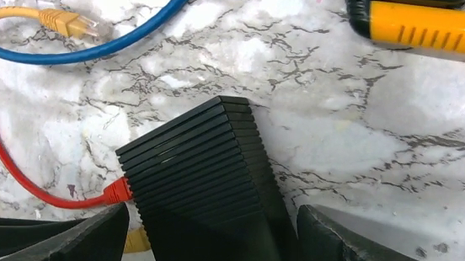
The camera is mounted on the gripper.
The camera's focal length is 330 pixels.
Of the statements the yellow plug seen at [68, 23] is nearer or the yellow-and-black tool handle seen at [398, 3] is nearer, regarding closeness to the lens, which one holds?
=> the yellow-and-black tool handle is nearer
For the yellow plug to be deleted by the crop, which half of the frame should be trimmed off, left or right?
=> left
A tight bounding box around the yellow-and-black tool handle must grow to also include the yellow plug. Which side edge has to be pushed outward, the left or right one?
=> left
